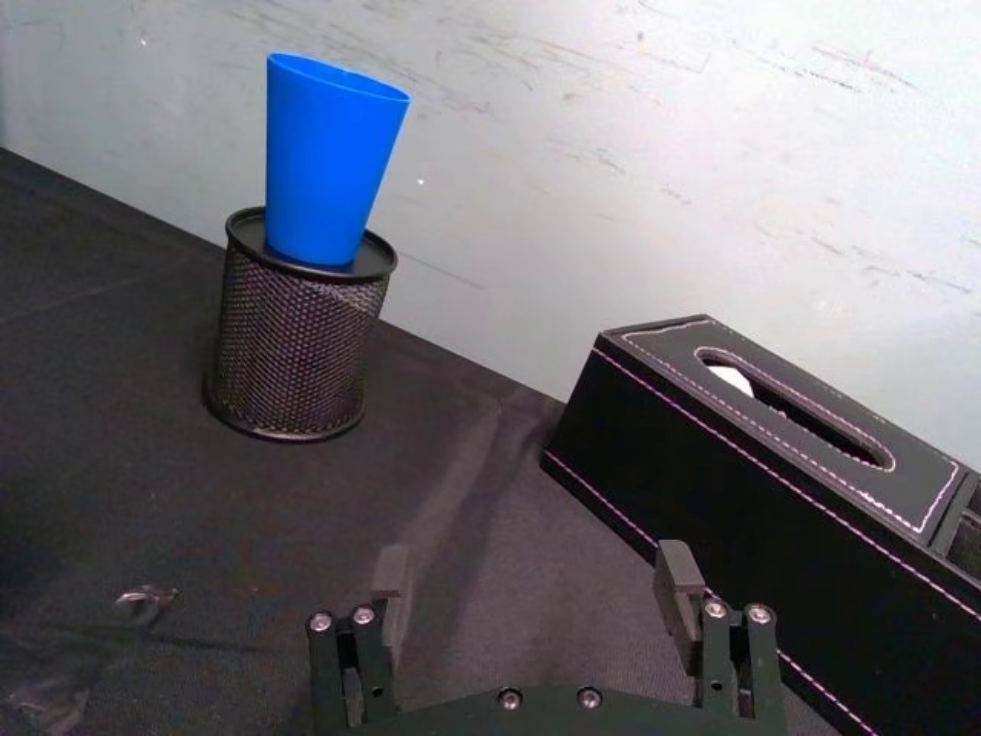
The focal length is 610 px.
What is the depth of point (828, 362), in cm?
60.3
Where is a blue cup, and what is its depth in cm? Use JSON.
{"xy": [334, 118], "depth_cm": 24.5}
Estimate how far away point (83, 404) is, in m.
0.292
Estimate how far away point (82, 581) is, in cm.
21.4
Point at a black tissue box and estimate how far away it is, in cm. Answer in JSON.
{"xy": [816, 512], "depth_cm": 25.4}
